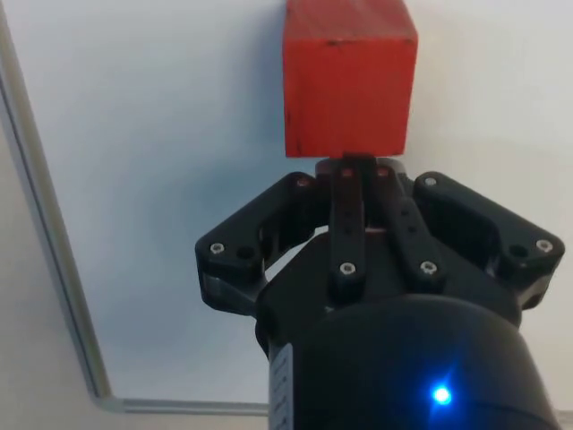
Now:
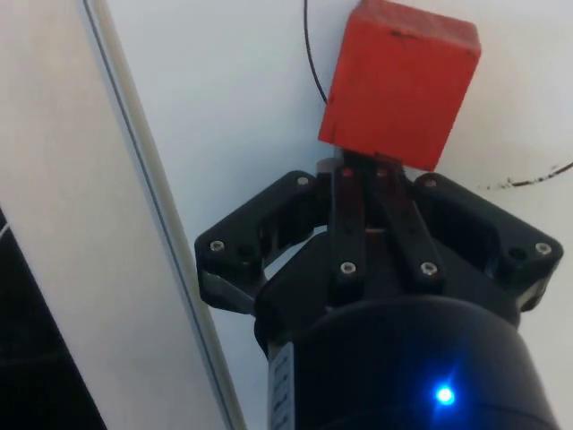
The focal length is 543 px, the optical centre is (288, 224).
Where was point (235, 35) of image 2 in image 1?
out of view
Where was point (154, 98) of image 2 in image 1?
out of view
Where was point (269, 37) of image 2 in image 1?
out of view
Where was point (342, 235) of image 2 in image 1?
moved
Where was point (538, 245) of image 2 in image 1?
moved
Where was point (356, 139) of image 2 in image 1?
moved
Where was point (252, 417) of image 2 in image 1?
[72, 235]
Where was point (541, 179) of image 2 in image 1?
out of view
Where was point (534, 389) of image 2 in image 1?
on the gripper
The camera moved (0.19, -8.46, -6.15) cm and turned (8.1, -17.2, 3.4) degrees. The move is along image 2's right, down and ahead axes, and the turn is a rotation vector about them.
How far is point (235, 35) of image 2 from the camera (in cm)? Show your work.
In image 1: out of view, so can't triangulate
Depth by eye ≈ 25.9 cm
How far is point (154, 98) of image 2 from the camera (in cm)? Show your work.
In image 1: out of view, so can't triangulate
Depth by eye ≈ 28.8 cm
